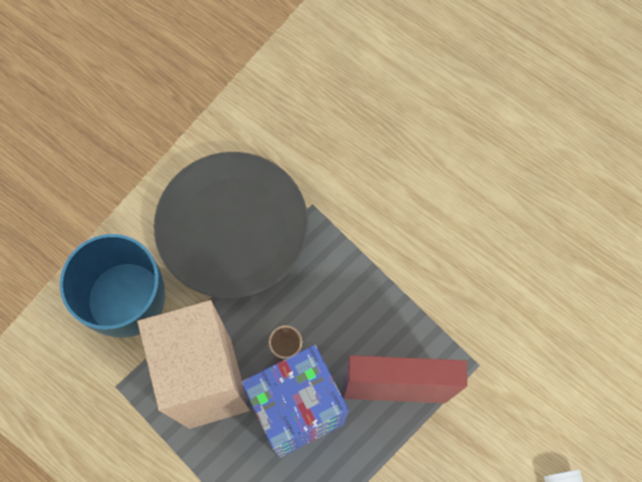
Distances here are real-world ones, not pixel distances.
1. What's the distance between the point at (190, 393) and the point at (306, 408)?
12.6cm
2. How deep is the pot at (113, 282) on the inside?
9.6cm
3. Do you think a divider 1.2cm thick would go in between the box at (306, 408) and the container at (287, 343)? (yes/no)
yes
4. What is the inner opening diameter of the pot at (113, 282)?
11.0cm
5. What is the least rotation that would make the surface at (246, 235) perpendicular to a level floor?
90 degrees
